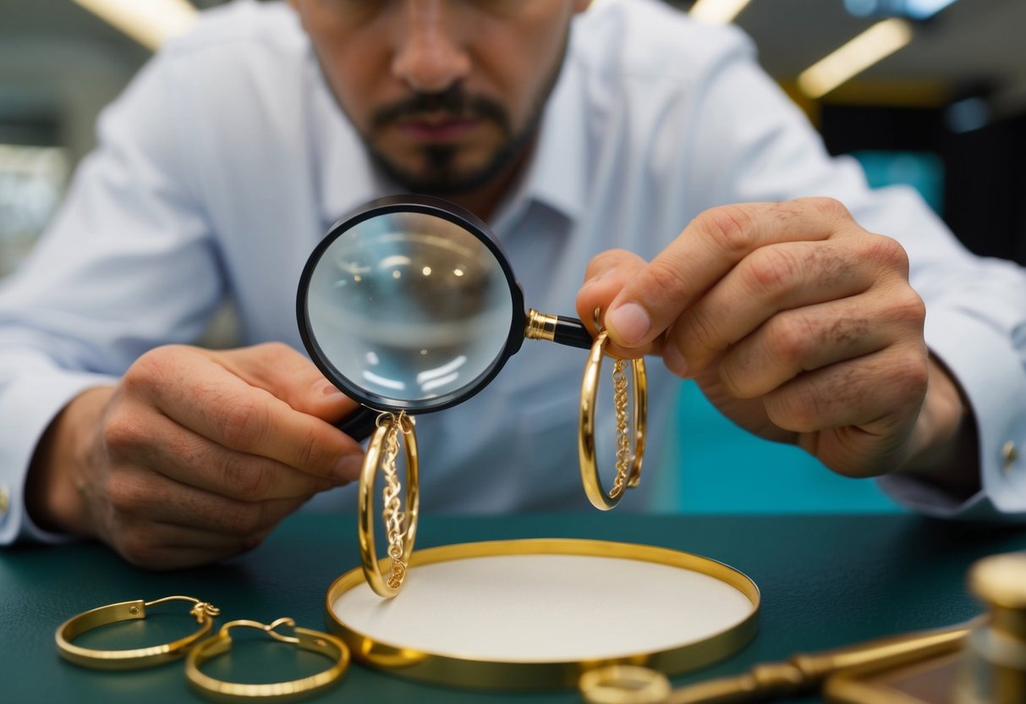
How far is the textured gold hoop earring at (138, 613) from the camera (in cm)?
38.5
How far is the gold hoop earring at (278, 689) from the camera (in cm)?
36.2
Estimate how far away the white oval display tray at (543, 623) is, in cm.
39.8
